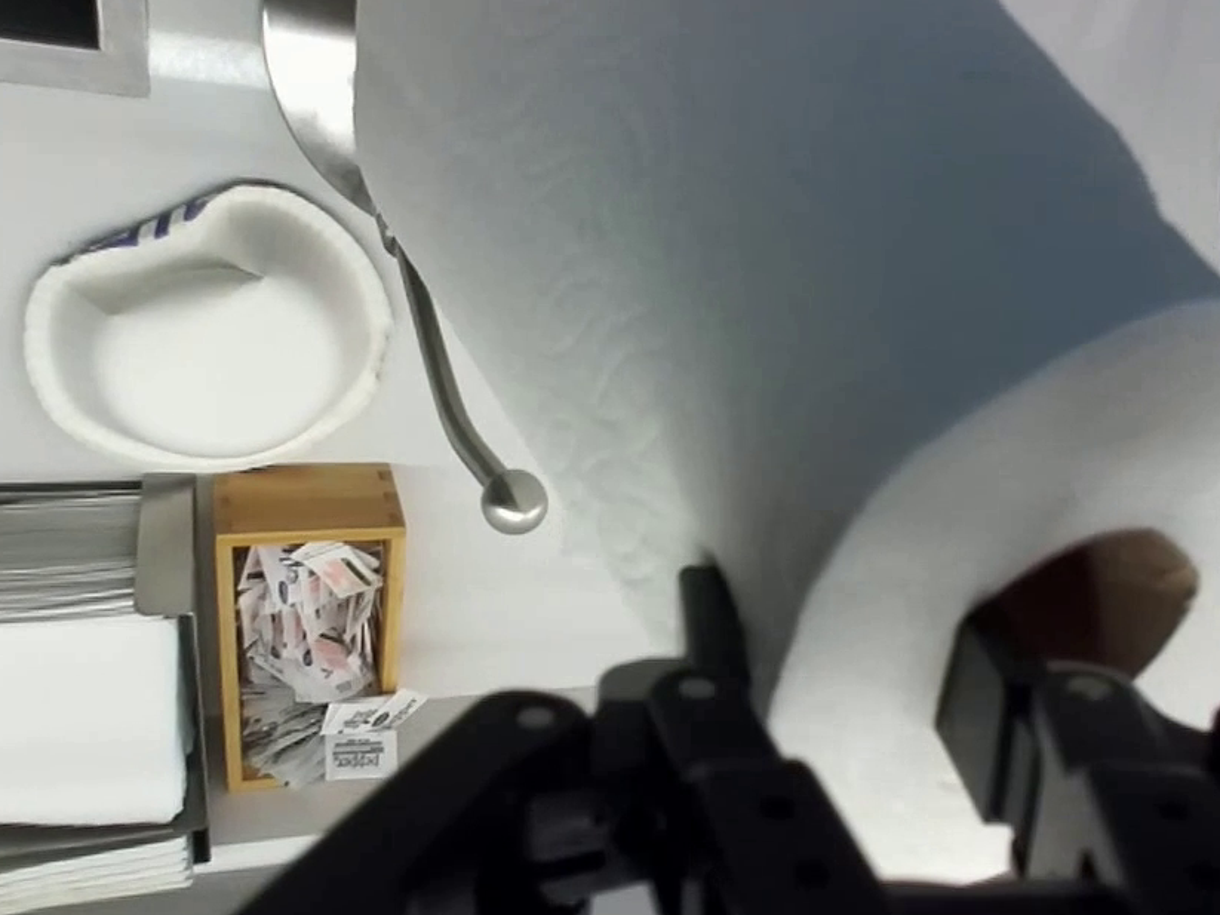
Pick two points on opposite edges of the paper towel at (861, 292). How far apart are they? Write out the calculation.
Physical size ≈ 9.5 cm
Edge pixels: (593, 542), (1075, 94)
Size in pixels = √((1075 − 593)² + (542 − 94)²) = 658 px
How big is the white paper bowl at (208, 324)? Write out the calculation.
Physical size ≈ 15.9 cm
Edge pixels: (48, 413), (374, 270)
Size in pixels = √((374 − 48)² + (413 − 270)²) = 356 px
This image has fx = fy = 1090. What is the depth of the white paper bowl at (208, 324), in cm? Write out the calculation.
Depth = focal length × physical size / size in pixels = 1090 × 15.9 / 356 = 48.7 cm
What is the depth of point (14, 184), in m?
0.445
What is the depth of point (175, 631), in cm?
47.3
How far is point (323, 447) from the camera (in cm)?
55.3
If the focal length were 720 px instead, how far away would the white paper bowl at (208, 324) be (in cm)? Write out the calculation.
Depth = focal length × physical size / size in pixels = 720 × 15.9 / 356 = 32.2 cm
